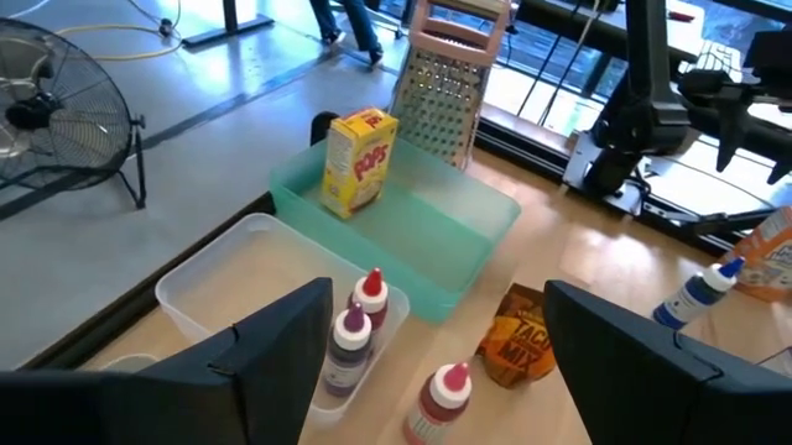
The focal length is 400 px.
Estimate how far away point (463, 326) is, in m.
0.430
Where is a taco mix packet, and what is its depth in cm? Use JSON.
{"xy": [515, 350], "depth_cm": 36.2}
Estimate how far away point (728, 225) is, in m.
0.572
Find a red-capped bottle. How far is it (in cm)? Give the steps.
Pixel: (447, 389)
Edges: (420, 394), (459, 415)
Apparent size = √((459 - 420)² + (415 - 394)²) = 44 px
True size ≈ 3.1 cm
Depth = focal length · true size / apparent size = 400 · 3.1 / 44 = 28.2 cm
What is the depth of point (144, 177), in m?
1.484
